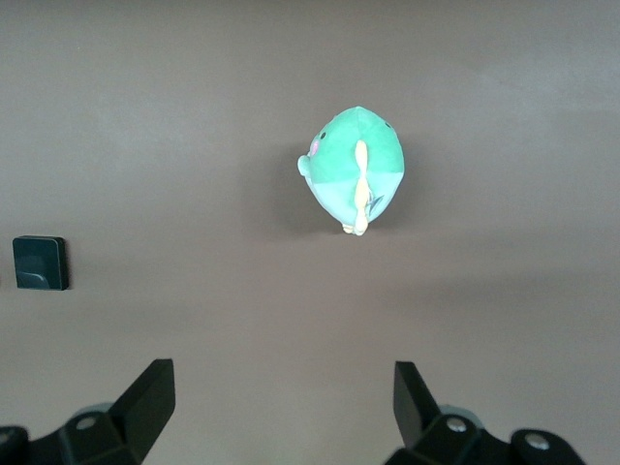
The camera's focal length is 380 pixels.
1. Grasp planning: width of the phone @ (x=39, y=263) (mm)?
79 mm
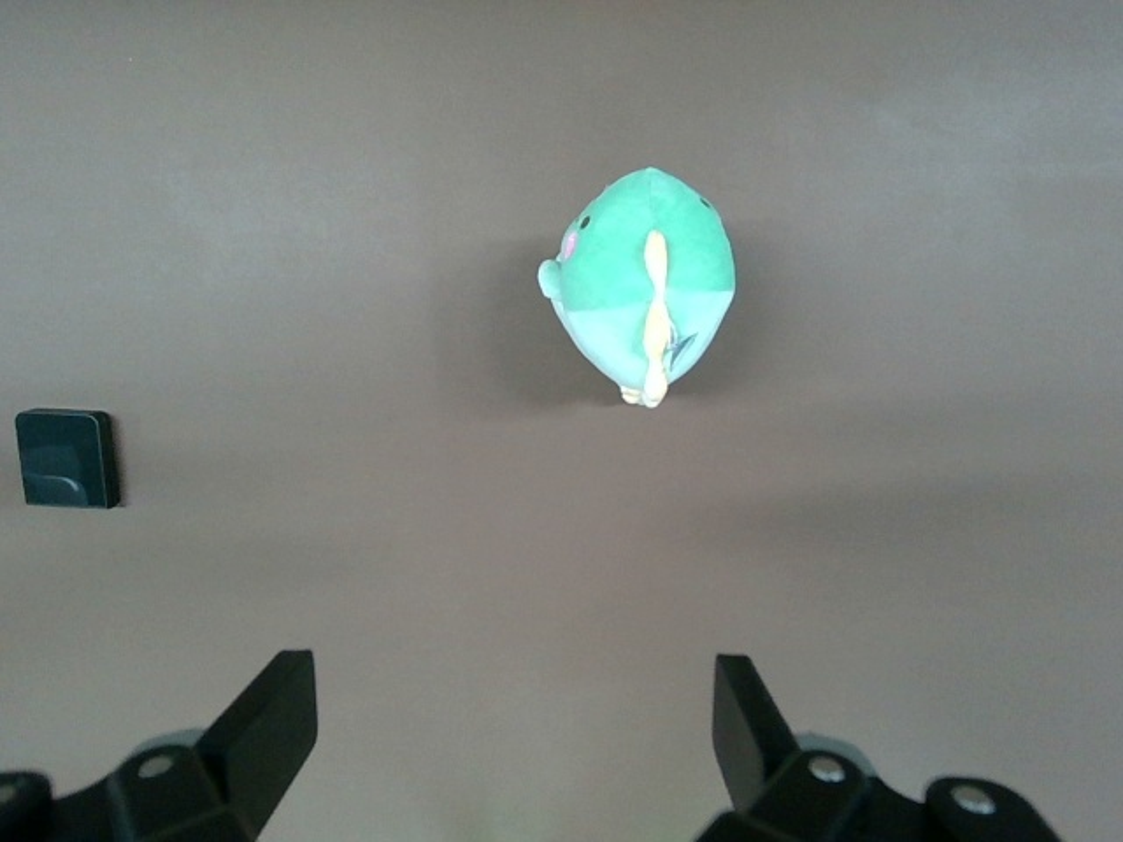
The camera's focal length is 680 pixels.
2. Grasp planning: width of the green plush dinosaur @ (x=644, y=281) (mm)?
107 mm
